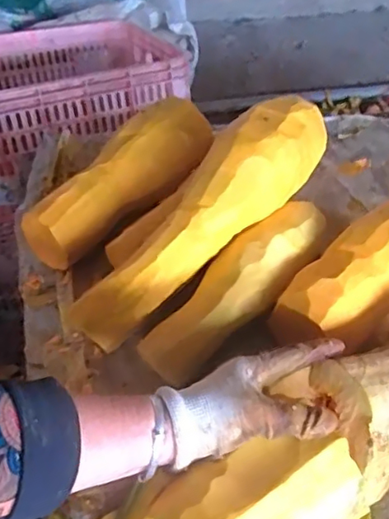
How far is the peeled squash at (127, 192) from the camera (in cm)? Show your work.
Edges: (37, 258), (199, 110)
Actual size ~ 26.8 cm
Apparent size = sqrt((199 - 37)**2 + (258 - 110)**2) = 219 px
Focal length ~ 570 px
Depth = focal length * actual size / apparent size = 570 * 26.8 / 219 = 69.8 cm
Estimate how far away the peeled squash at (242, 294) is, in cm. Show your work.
Edges: (313, 204), (158, 376)
Actual size ~ 24.3 cm
Apparent size = sqrt((313 - 158)**2 + (376 - 204)**2) = 232 px
Depth = focal length * actual size / apparent size = 570 * 24.3 / 232 = 59.7 cm
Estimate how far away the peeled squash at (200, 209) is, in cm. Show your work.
Edges: (85, 336), (315, 106)
Actual size ~ 34.8 cm
Apparent size = sqrt((315 - 85)**2 + (336 - 106)**2) = 325 px
Depth = focal length * actual size / apparent size = 570 * 34.8 / 325 = 61.0 cm
